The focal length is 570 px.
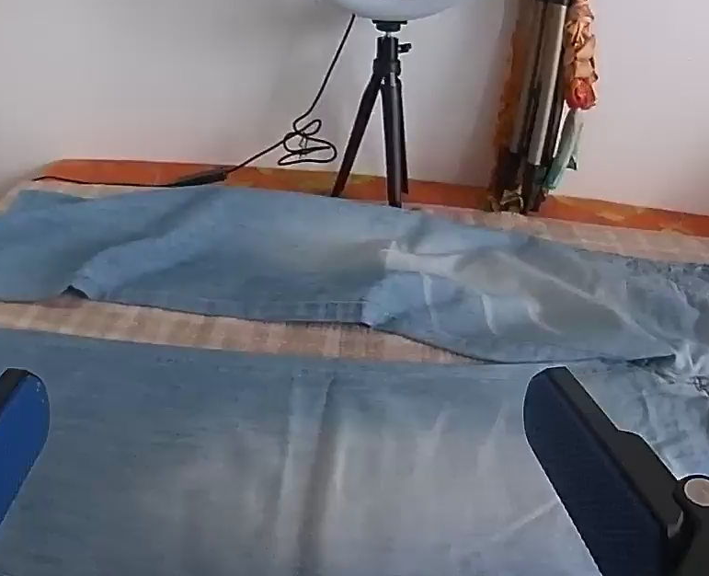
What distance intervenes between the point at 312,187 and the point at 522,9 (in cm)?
35.4

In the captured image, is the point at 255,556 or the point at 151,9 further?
the point at 151,9

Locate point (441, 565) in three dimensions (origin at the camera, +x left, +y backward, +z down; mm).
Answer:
(-57, -317, 171)

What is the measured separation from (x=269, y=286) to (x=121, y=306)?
0.459ft

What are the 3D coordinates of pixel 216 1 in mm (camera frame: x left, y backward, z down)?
(170, -635, -360)

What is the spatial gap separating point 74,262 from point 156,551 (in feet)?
1.05

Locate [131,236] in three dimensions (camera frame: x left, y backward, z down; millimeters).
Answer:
(227, -544, -50)

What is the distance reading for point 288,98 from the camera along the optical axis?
0.71m

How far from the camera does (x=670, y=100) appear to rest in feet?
2.23

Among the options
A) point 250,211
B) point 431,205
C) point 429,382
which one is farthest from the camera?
point 431,205

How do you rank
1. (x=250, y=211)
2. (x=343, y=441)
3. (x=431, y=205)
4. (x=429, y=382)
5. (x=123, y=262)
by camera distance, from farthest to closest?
(x=431, y=205), (x=250, y=211), (x=123, y=262), (x=429, y=382), (x=343, y=441)

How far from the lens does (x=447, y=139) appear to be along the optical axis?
73.3 cm

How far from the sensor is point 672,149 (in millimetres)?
720

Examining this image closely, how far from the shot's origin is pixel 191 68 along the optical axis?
0.69 m

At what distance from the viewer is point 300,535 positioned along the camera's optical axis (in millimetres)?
327

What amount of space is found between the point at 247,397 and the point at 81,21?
0.58 m

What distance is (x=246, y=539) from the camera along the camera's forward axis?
0.32m

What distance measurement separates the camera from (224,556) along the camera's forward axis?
0.31 m

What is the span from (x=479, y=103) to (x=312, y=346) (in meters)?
0.41

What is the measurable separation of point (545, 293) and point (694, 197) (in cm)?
41.4

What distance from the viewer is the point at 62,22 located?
648 millimetres

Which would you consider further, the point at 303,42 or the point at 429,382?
the point at 303,42

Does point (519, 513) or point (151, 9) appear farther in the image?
point (151, 9)
